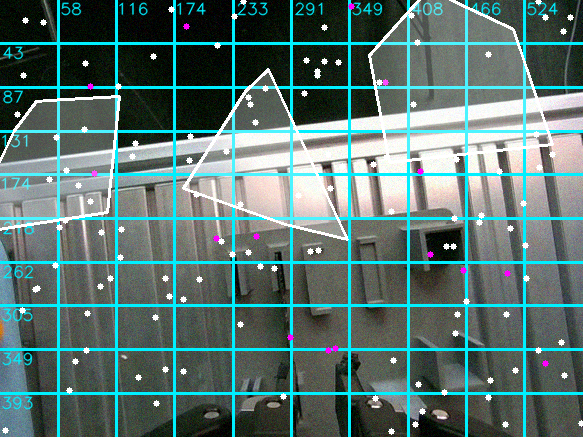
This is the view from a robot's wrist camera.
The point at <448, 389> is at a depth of 0.27 metres.
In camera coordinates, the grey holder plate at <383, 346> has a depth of 0.31 metres.
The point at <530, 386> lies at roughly 0.32 metres from the camera.
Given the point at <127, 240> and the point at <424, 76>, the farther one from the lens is the point at <424, 76>.
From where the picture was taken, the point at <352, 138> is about 0.32 metres away.
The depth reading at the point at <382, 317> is 0.31 metres.
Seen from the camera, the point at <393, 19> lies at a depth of 1.19 metres.
